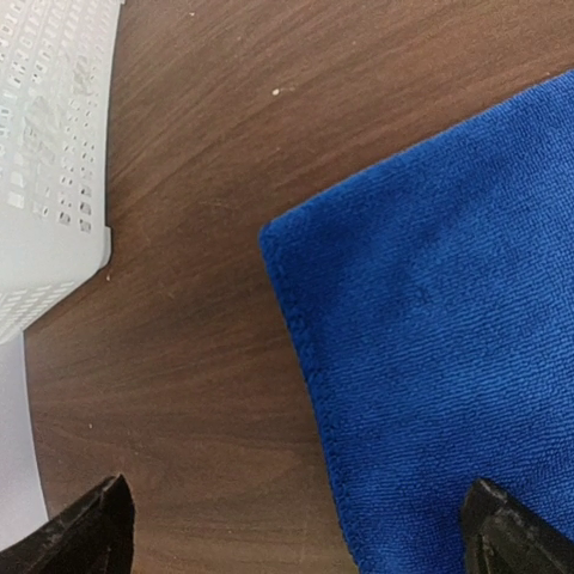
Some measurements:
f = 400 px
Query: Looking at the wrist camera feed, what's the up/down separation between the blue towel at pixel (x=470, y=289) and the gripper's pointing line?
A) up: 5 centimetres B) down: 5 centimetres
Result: A)
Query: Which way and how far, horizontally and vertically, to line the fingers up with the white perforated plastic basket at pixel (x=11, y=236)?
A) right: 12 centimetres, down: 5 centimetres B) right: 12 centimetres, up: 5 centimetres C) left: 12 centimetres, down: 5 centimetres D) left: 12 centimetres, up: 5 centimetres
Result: D)
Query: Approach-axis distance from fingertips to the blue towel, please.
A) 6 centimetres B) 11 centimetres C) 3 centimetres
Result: C)
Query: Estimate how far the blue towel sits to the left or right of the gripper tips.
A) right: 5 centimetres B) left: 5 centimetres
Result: A)
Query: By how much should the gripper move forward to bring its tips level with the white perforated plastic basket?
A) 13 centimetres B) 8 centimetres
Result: B)
